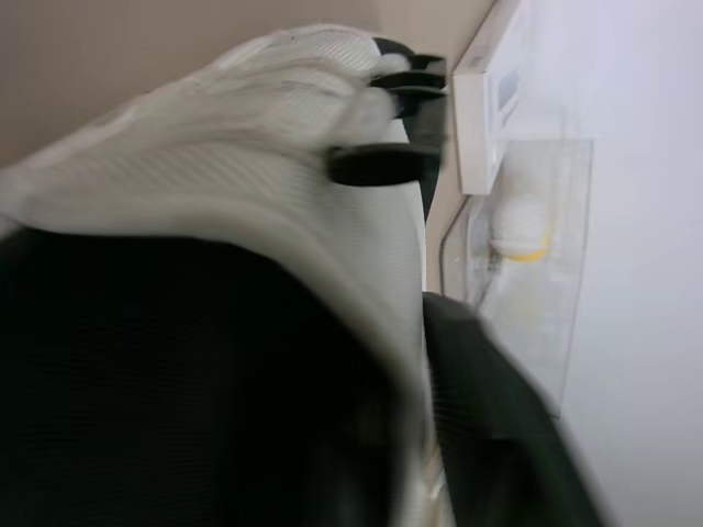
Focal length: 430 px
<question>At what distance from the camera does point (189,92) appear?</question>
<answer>93 mm.</answer>
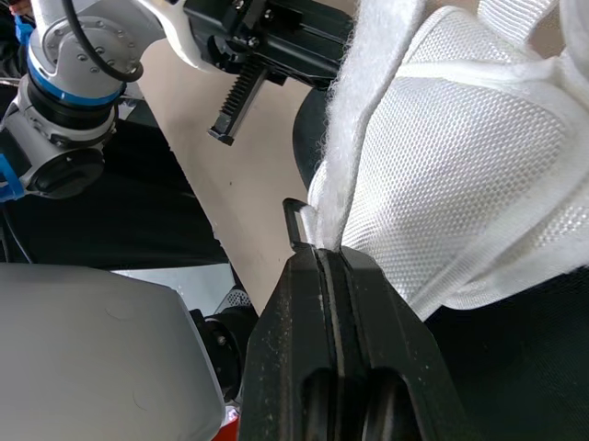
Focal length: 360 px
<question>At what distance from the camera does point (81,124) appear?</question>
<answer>269 mm.</answer>
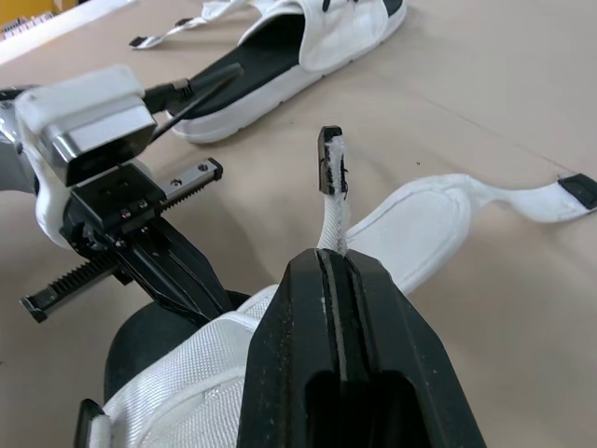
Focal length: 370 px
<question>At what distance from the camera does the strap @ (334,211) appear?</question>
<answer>94 mm.</answer>
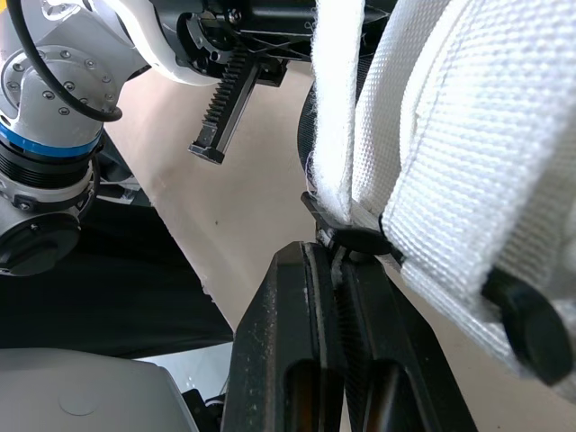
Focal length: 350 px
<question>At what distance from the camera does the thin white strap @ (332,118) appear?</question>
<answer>76 mm.</answer>
